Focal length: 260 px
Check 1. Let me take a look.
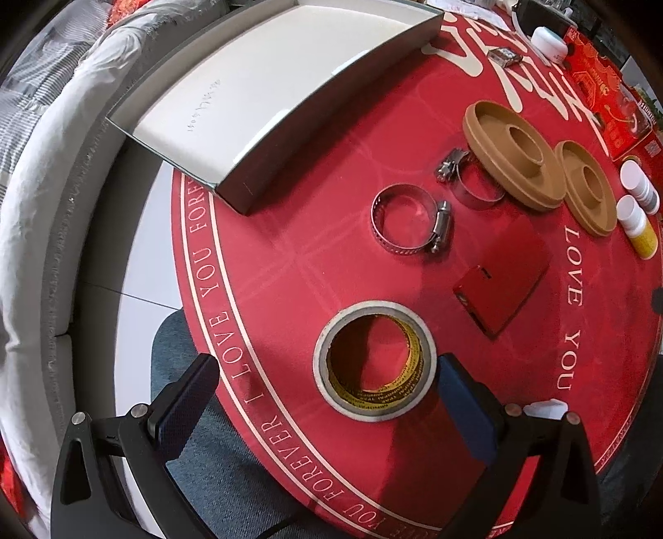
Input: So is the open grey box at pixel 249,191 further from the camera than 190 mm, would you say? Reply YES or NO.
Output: NO
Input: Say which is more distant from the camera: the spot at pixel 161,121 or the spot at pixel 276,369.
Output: the spot at pixel 161,121
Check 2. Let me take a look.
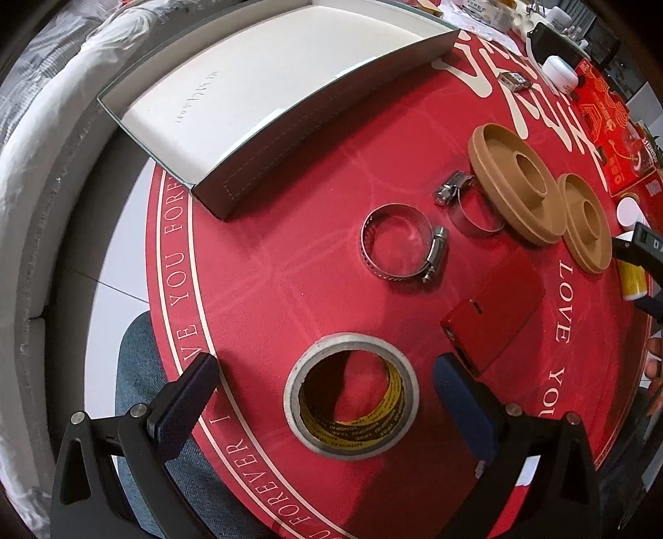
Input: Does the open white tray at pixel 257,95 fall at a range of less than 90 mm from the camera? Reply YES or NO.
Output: NO
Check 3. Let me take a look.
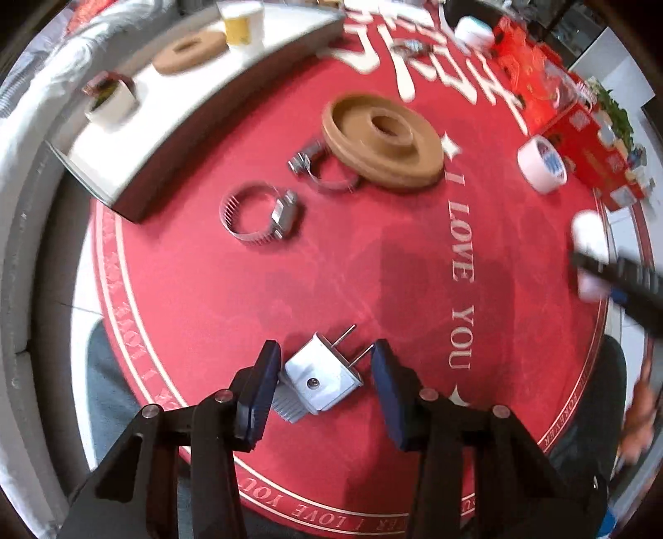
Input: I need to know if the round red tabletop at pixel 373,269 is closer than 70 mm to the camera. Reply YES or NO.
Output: NO
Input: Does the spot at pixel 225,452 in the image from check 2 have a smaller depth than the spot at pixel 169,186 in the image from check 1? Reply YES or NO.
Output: YES
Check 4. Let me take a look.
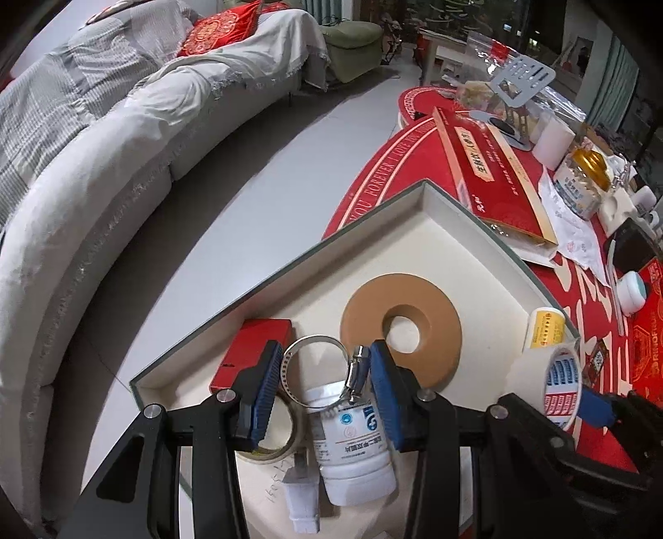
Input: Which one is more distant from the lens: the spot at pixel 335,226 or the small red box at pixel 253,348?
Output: the spot at pixel 335,226
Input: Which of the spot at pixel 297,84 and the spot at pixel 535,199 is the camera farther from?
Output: the spot at pixel 297,84
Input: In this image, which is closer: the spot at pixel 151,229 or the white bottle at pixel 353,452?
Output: the white bottle at pixel 353,452
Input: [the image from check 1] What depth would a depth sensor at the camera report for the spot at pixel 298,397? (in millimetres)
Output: approximately 120 mm
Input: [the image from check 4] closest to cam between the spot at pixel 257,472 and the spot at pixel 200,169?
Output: the spot at pixel 257,472
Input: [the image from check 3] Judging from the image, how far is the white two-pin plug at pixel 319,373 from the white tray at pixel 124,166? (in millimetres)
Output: approximately 208 mm
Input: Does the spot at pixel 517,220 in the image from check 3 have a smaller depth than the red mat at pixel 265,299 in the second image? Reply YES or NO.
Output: NO
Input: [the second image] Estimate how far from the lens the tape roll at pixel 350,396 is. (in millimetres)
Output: approximately 108 mm
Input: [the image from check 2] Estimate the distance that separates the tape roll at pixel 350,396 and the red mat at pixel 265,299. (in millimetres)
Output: approximately 60 mm
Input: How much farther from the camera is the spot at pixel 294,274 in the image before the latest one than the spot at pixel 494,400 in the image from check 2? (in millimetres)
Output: 74 mm
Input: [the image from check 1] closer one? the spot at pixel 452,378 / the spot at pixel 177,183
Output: the spot at pixel 452,378
